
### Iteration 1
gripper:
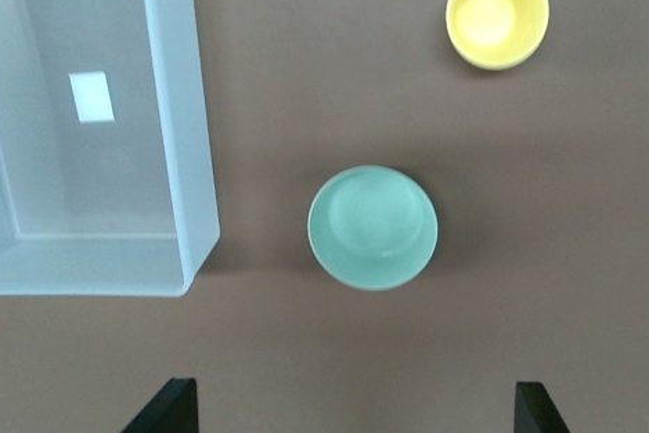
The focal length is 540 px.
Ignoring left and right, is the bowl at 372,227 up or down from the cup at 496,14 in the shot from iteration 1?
down

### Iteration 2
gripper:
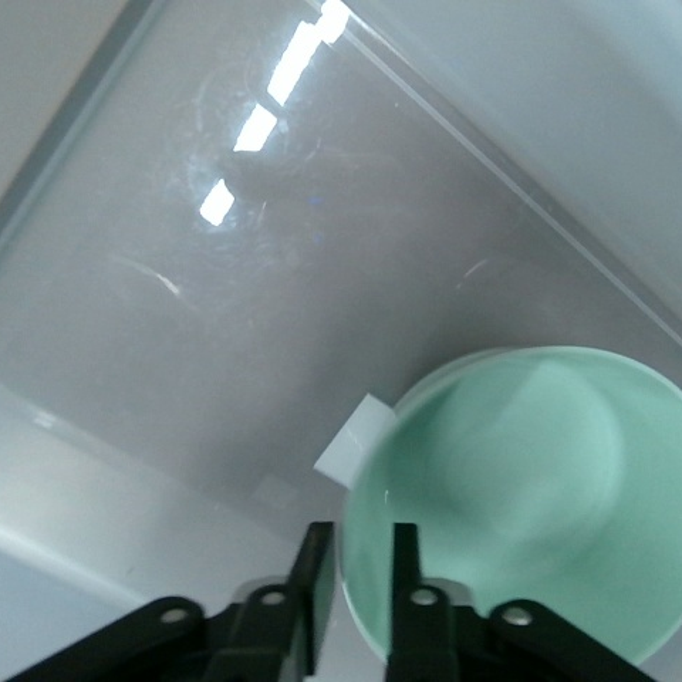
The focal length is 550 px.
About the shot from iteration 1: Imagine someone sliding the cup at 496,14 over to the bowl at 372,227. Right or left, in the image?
left
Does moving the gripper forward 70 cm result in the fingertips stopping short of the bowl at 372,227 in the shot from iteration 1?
no
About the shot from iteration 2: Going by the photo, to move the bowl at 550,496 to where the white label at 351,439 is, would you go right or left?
left
